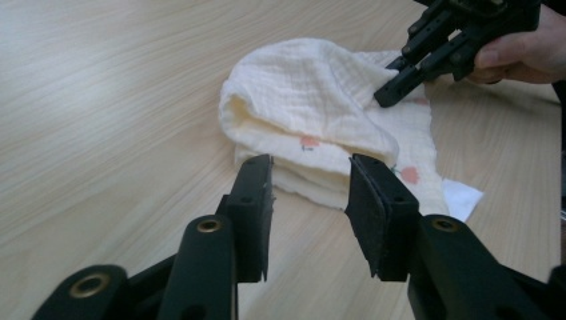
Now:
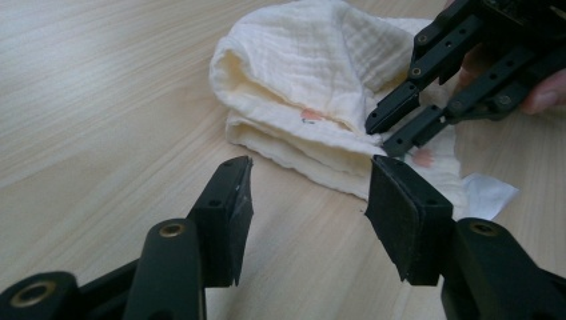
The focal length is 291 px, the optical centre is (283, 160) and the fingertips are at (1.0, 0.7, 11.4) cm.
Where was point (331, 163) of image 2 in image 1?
[329, 185]
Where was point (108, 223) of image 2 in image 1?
[137, 249]
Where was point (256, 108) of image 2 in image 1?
[261, 142]
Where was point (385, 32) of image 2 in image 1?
[364, 67]
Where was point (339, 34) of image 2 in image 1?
[327, 67]
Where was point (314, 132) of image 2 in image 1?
[313, 158]
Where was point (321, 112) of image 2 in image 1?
[318, 137]
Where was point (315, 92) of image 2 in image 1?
[311, 120]
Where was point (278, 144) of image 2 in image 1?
[281, 172]
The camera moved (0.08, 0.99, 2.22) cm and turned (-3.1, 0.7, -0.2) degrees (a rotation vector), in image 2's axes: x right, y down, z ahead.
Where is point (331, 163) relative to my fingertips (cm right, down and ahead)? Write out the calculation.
Same point in image 1: (329, 185)
Lens distortion: small
With the camera's turn undone = (329, 185) rotated by (3.1, -0.7, 0.2) degrees = (325, 169)
Shift in x = 325 - 331 = -6 px, too small to triangulate
Depth by eye: about 17.0 cm
Right of the camera = (x - centre x) * depth / focal length = (331 - 283) * 17.0 / 291 = 2.8 cm
Down from the camera = (y - centre y) * depth / focal length = (163 - 160) * 17.0 / 291 = 0.2 cm
From the fingertips = (right, down, depth) - fingertips = (2.8, 0.2, 17.0) - (1.0, 0.7, 11.4) = (1.8, -0.5, 5.6) cm
Between the fingers? no
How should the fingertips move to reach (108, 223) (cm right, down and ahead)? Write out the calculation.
Same point in image 1: (137, 249)
Lens distortion: small
With the camera's turn undone = (137, 249) rotated by (3.1, -0.7, 0.2) degrees = (134, 232)
Shift in x = 134 - 108 = 26 px
Pixels from centre = 134 - 283 = -149 px
Depth = (focal length * move right - pixels from centre * move ahead) / shift = (291 * 0.08 - (-149) * 2.22) / 26 = (23.28 - (-330.78)) / 26 = 354.06 / 26 = 13.6 cm
Right of the camera = (x - centre x) * depth / focal length = (108 - 283) * 13.6 / 291 = -8.2 cm
Down from the camera = (y - centre y) * depth / focal length = (223 - 160) * 13.6 / 291 = 2.9 cm
From the fingertips = (right, down, depth) - fingertips = (-8.2, 2.9, 13.6) - (1.0, 0.7, 11.4) = (-9.2, 2.2, 2.2) cm
Between the fingers? no
